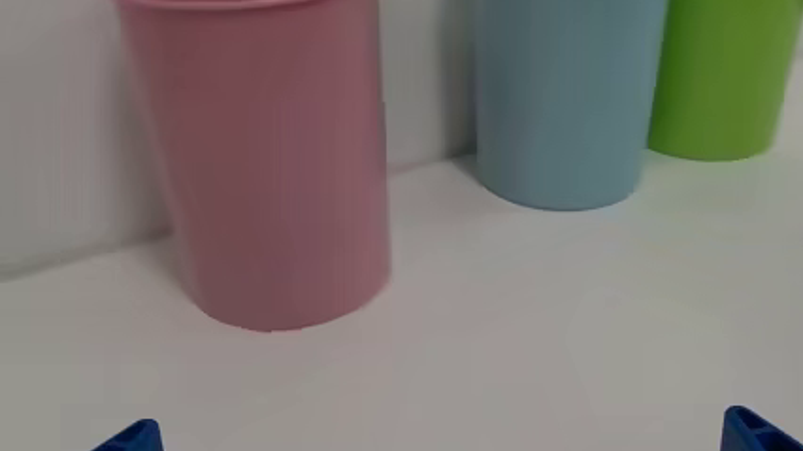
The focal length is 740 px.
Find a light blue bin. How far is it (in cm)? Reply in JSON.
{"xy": [570, 53], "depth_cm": 54.9}
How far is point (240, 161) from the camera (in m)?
0.428
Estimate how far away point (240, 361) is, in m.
0.479
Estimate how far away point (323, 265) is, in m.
0.482
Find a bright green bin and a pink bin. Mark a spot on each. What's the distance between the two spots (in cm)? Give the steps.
Bright green bin: pixel (724, 19), depth ≈ 61.7 cm
Pink bin: pixel (259, 133), depth ≈ 41.9 cm
Gap in the image plane ≈ 35.9 cm
Depth gap = 61.7 − 41.9 = 19.8 cm
Distance = √(gap in the image plane² + depth gap²) = √(35.9² + 19.8²) = 41.0 cm
